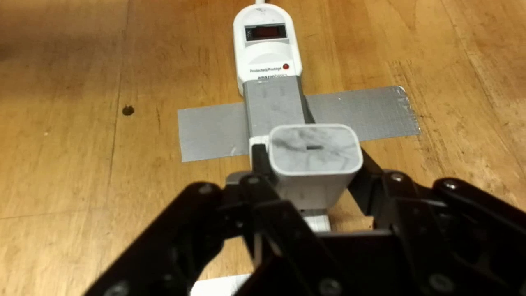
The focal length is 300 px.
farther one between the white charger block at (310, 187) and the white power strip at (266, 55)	white power strip
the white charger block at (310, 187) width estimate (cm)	4
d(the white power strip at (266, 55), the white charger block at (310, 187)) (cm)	13
